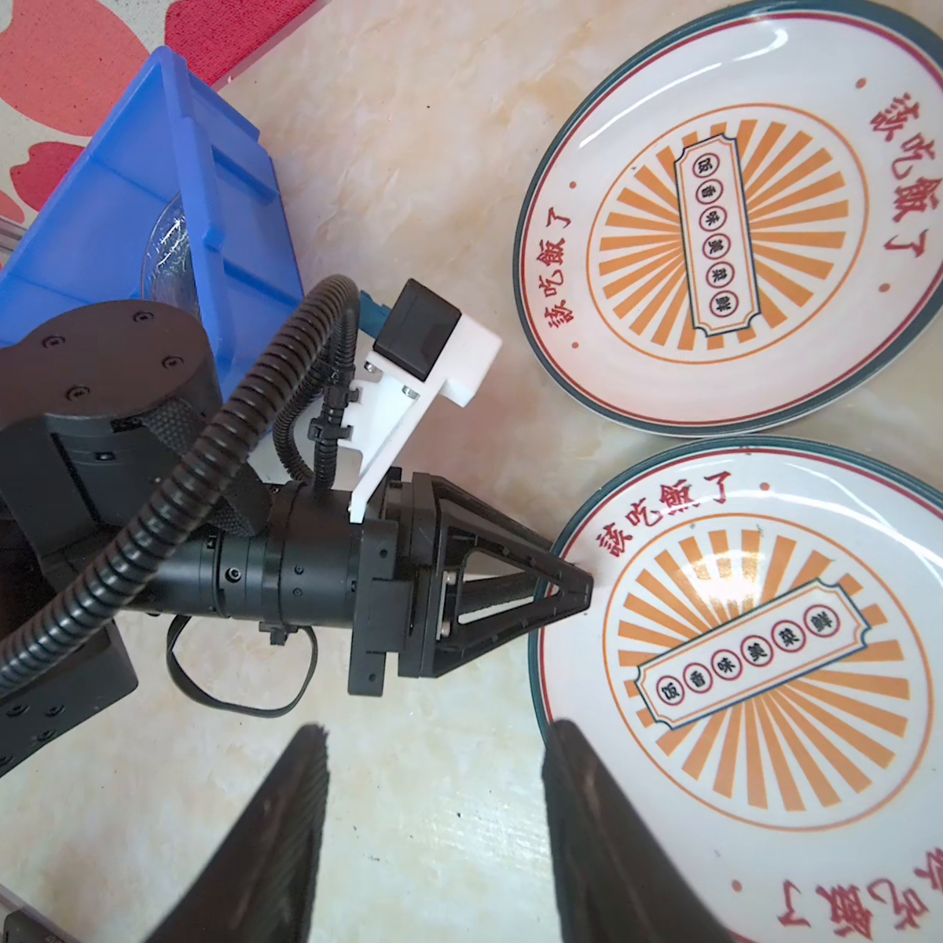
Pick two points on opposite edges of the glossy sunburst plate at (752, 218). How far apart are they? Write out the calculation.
Physical size: about 17.6 cm
Edges: (637, 55), (870, 374)
Apparent size = sqrt((870 - 637)^2 + (374 - 55)^2) = 395 px
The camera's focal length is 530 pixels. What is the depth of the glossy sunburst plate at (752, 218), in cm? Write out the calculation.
Depth = focal length * physical size / apparent size = 530 * 17.6 / 395 = 23.6 cm
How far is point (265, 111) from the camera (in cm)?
45.3
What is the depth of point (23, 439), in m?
0.149
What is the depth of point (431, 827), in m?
0.287
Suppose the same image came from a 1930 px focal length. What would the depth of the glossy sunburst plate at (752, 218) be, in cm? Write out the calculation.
Depth = focal length * physical size / apparent size = 1930 * 17.6 / 395 = 86.0 cm
